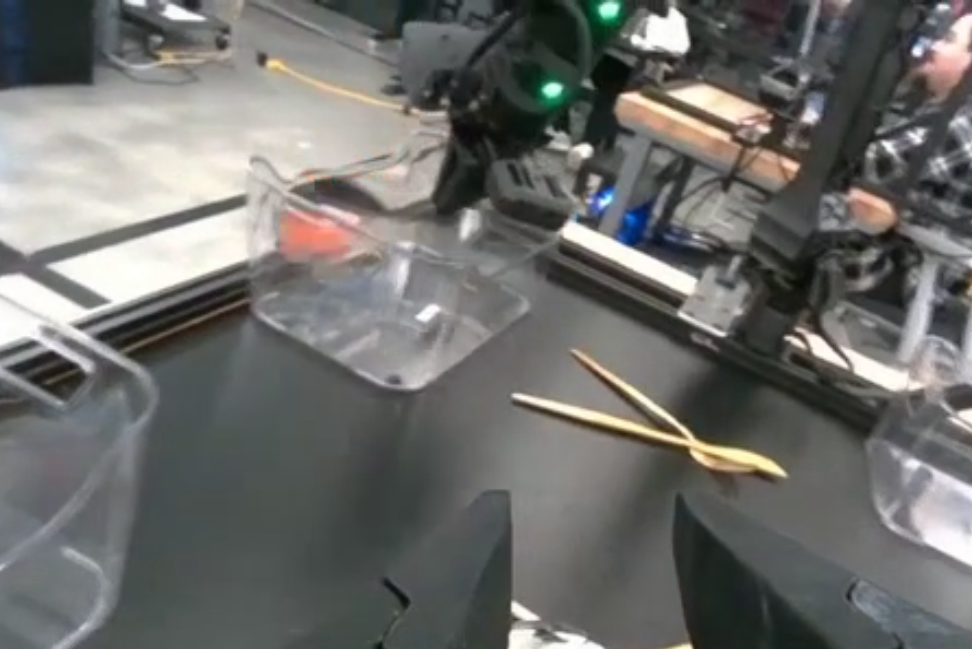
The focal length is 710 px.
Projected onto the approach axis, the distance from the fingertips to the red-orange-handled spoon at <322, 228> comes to 14.5 in.
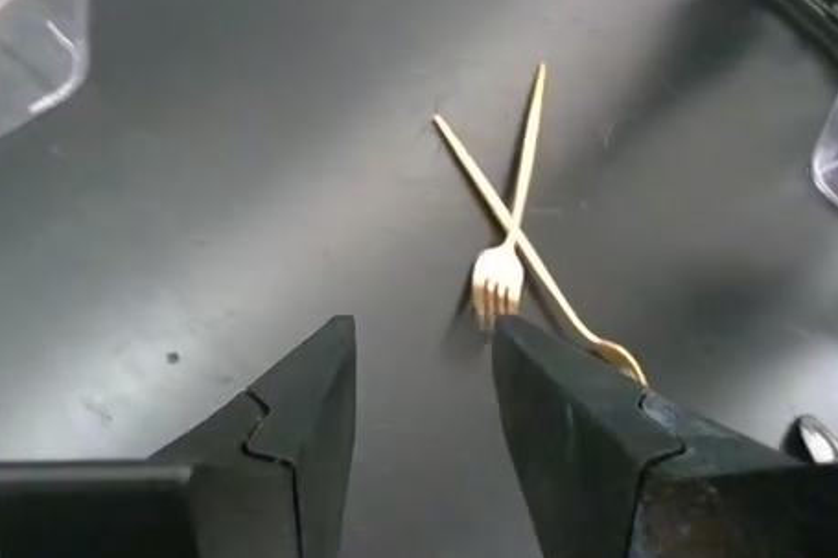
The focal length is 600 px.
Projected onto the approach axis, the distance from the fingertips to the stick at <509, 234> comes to 8.6 in.
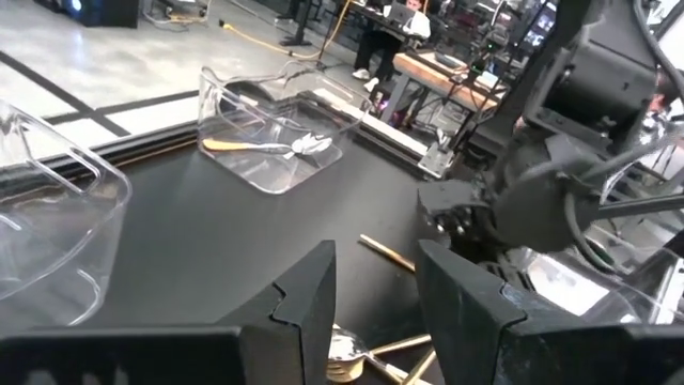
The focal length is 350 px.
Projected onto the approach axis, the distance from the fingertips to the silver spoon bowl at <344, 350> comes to 5.4 in.
